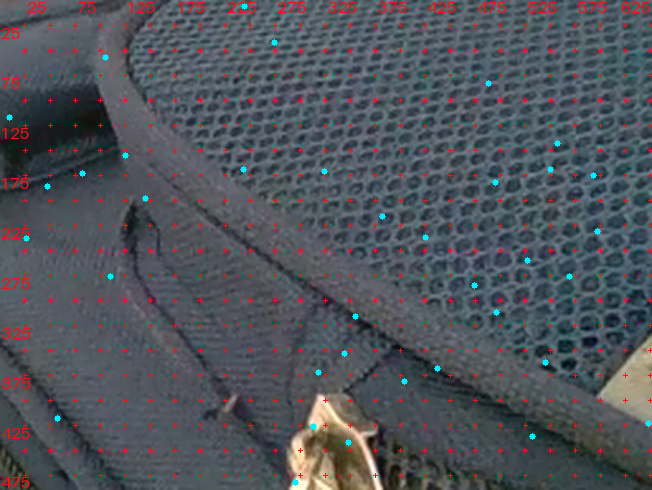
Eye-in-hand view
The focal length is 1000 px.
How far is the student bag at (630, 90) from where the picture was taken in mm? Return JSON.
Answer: {"answer_mm": 136}
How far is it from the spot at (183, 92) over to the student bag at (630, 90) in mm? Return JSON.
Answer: {"answer_mm": 62}
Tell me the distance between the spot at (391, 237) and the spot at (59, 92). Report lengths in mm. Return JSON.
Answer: {"answer_mm": 92}
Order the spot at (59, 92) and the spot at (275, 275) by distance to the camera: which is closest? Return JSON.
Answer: {"answer": "spot at (275, 275)"}
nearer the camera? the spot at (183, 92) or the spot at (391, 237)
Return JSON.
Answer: {"answer": "spot at (391, 237)"}
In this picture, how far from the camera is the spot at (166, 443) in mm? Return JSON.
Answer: {"answer_mm": 149}
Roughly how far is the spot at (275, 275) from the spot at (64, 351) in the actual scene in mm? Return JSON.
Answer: {"answer_mm": 56}
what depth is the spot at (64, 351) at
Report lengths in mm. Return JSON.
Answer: {"answer_mm": 164}
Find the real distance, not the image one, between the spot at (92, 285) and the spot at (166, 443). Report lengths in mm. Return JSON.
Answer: {"answer_mm": 35}
